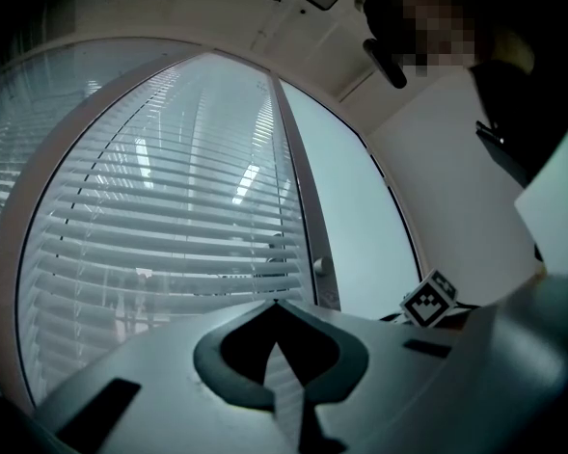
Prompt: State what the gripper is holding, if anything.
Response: The gripper doesn't appear to be holding anything.

Prompt: need distance the point at (290, 295) to the slatted blinds at (162, 223)
I need it in cm.
Response: 18.8 cm

Prompt: From the camera's point of view, which is nearer: the point at (400, 184) or the point at (227, 257)?
Response: the point at (227, 257)

Prompt: Determine whether the point at (290, 295) or the slatted blinds at (162, 223) is closer to the camera.
Response: the slatted blinds at (162, 223)

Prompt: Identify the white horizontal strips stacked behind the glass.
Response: They are the slats of a window blind.

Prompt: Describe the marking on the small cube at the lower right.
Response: It has a black-and-white square pattern like a fiducial marker.

Prompt: Which is nearer to us in this shot, the point at (292, 134) or the point at (309, 290)?
Response: the point at (309, 290)

